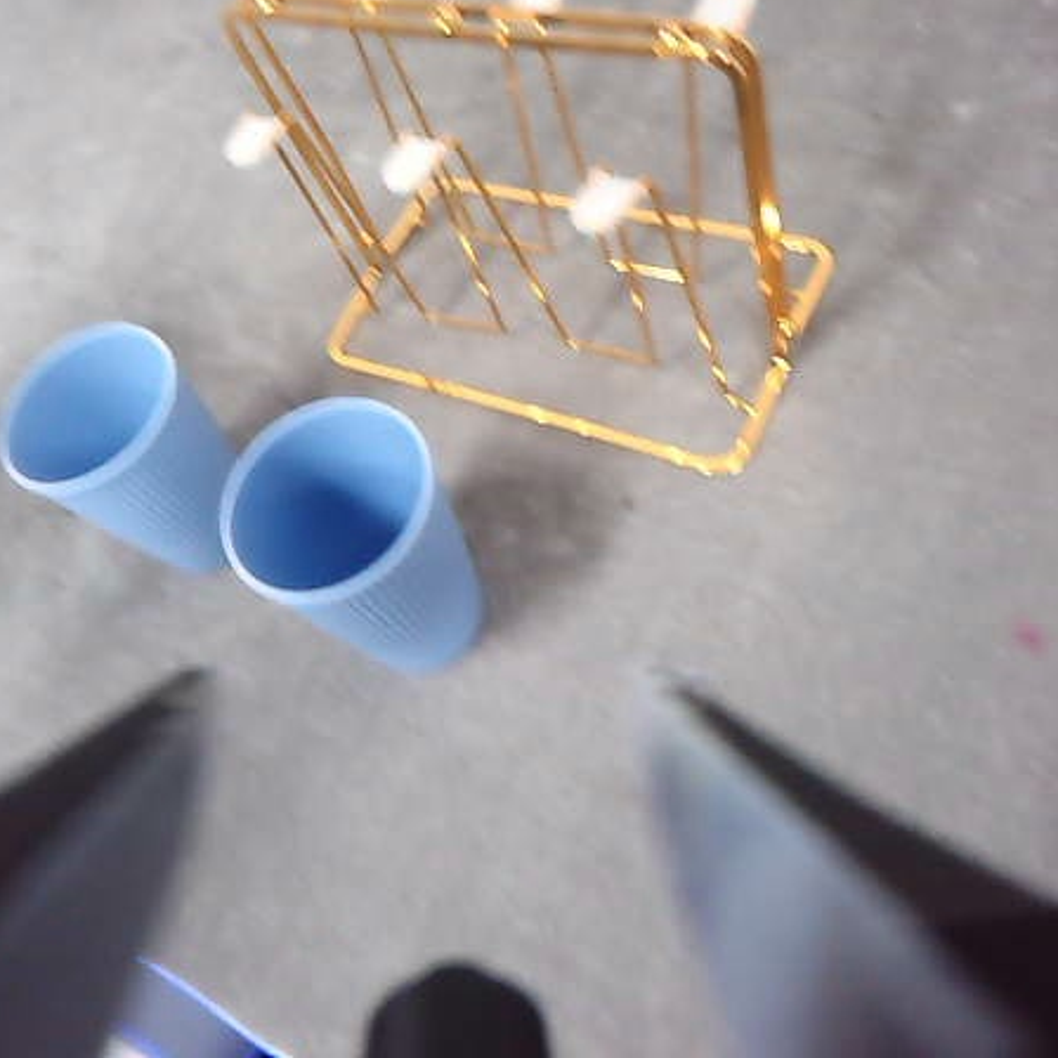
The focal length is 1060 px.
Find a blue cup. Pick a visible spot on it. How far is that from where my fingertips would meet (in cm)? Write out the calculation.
Where the fingertips would meet: pixel (443, 692), depth ≈ 13.4 cm
Blue cup: pixel (338, 520), depth ≈ 44.9 cm
Forward = object depth - fingertip depth = 44.9 - 13.4 = 31.5 cm
Right of the fingertips ≈ -4.4 cm
Down from the fingertips ≈ -1.2 cm
Distance = sqrt(forward^2 + right^2 + down^2) = sqrt(31.5^2 + (-4.4)^2 + (-1.2)^2) = 31.8 cm
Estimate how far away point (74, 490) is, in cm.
42.8
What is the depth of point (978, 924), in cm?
7.0
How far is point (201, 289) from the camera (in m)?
0.619
